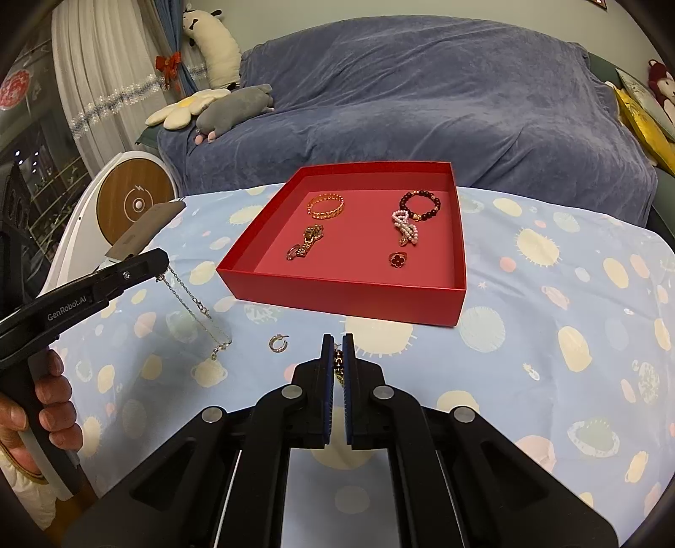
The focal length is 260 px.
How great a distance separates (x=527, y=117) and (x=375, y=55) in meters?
0.707

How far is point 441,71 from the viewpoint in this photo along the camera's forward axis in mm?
788

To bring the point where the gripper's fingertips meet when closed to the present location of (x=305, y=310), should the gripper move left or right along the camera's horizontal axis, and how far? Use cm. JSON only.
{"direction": "left", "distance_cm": 3.3}

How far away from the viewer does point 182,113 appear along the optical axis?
965 mm

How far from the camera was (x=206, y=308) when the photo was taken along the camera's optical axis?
27.9cm

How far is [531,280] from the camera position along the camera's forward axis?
220 mm

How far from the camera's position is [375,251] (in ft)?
0.968

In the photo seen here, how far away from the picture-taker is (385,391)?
7.8cm

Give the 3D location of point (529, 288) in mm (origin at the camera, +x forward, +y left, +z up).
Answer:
(215, -198, -15)

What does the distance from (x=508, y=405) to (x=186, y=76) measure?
2074 millimetres

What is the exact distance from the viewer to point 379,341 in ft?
0.711

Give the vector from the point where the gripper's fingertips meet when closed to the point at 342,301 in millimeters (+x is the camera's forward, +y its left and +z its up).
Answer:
(96, -3, 12)

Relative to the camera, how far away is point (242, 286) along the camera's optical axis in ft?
0.847

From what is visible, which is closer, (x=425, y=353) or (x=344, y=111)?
(x=425, y=353)

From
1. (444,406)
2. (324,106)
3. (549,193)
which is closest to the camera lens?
(444,406)

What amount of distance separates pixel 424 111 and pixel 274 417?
91.7cm

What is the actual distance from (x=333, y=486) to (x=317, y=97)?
1357mm

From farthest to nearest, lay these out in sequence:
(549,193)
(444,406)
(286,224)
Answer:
(549,193) → (286,224) → (444,406)

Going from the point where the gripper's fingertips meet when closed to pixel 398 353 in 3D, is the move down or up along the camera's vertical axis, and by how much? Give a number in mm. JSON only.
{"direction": "down", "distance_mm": 30}

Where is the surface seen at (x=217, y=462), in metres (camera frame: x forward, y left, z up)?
(0.052, 0.033, -0.052)

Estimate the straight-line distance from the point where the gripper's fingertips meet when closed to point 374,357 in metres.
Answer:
0.090

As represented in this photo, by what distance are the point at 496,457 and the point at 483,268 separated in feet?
0.770

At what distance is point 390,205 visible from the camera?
35.6 cm

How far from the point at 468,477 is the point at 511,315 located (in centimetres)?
20.6

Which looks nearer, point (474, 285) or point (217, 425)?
point (217, 425)

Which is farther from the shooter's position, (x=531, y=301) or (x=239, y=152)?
(x=239, y=152)

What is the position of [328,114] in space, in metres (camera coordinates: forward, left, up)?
(0.868, 0.035, 0.613)
